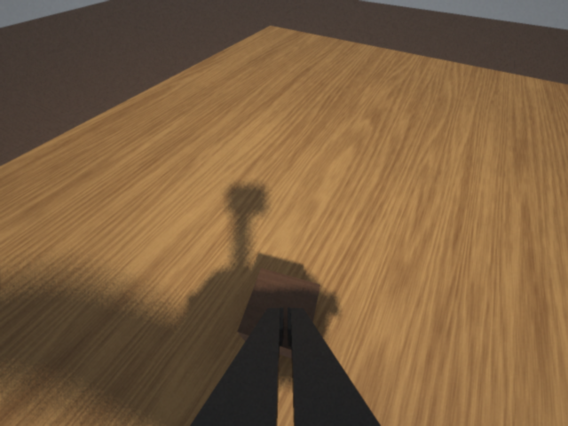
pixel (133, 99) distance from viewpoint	32cm
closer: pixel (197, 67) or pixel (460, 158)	pixel (460, 158)
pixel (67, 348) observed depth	15cm
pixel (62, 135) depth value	28cm
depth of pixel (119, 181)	23cm
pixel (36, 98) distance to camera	177cm
